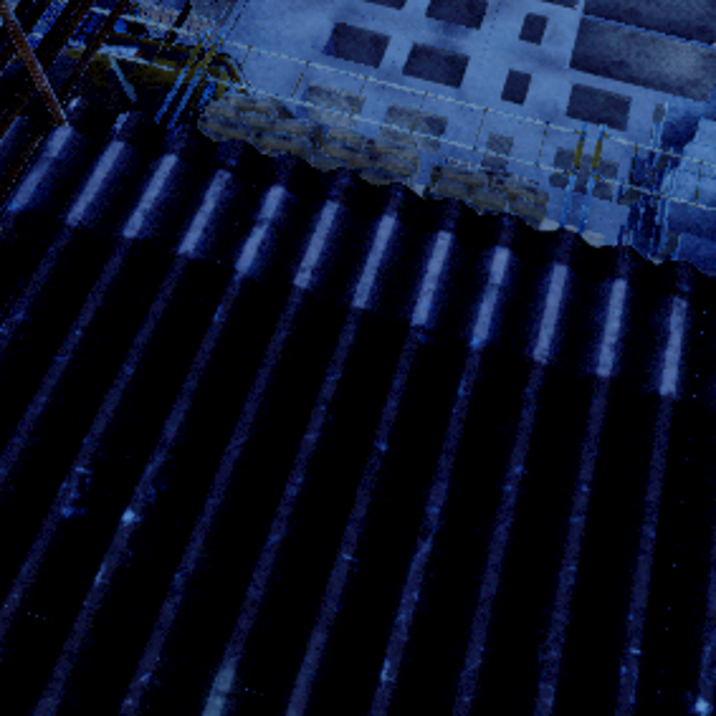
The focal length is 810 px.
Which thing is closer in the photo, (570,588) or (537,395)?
(570,588)

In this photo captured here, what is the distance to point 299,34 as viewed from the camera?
37.9 metres

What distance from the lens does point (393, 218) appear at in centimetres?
679

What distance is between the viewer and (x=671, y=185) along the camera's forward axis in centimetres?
828

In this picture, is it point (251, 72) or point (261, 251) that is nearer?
point (261, 251)

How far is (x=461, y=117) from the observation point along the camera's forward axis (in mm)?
36134

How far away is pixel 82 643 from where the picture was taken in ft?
18.6

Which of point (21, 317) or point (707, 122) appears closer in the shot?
point (21, 317)

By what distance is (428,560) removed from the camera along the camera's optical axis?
5.83 metres

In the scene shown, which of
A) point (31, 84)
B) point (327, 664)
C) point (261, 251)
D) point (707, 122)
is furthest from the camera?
point (707, 122)

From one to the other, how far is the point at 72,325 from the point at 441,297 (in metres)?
2.92

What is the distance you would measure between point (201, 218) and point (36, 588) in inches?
117

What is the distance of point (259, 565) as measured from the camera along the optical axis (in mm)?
5810

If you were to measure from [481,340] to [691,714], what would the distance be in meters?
2.83

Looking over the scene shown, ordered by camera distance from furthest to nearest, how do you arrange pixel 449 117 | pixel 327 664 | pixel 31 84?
pixel 449 117 → pixel 327 664 → pixel 31 84

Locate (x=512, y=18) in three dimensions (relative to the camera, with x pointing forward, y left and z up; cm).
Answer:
(3837, -782, 1713)

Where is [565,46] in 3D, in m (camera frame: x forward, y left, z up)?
(37.70, -10.30, 15.43)

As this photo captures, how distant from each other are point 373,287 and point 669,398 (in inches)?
97.0

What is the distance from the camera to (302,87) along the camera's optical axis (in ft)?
121

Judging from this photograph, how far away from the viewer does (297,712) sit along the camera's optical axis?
5.50 m

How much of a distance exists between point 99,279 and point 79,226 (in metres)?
0.57

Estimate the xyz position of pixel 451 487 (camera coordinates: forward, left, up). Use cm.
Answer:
(602, -70, -89)

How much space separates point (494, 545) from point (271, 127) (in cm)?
500
